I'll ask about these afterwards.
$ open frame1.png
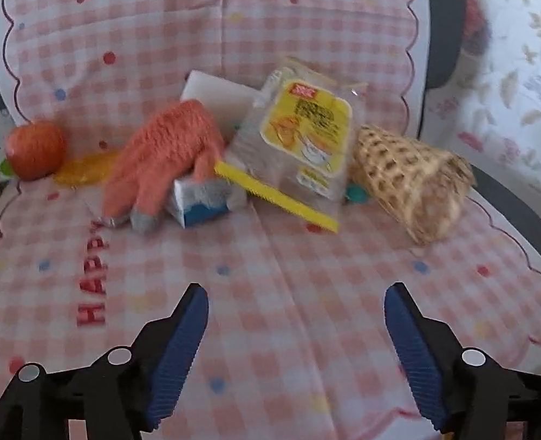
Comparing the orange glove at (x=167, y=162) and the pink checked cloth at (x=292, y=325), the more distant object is the orange glove.
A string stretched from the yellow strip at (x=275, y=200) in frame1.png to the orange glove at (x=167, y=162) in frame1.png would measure 92 mm.
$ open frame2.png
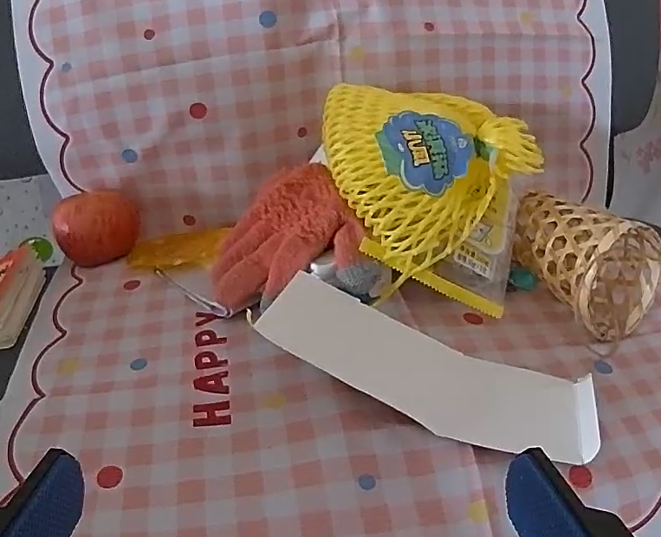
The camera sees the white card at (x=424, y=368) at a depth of 321 mm.
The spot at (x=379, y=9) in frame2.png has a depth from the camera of 438 mm.
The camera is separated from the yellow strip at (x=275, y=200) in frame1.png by 263 mm.
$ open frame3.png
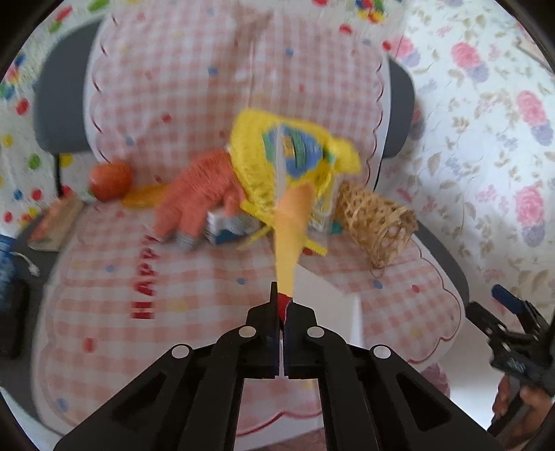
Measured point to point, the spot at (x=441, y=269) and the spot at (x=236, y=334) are 381 mm apart.
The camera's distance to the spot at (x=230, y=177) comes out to 230 mm.
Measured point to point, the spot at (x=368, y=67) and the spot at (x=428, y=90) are 339 mm apart.
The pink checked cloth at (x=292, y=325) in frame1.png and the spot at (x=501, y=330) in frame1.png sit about 183 mm from each other.
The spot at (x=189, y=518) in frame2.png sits 241 mm from the camera.
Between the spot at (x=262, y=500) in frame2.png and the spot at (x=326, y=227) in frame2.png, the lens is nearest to the spot at (x=262, y=500) in frame2.png.
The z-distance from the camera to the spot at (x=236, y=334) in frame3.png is 75 mm.
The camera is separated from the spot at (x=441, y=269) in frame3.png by 299 mm.
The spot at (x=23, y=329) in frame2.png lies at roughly 371 mm from the camera.
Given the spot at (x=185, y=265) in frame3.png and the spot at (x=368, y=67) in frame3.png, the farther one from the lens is the spot at (x=368, y=67) in frame3.png.
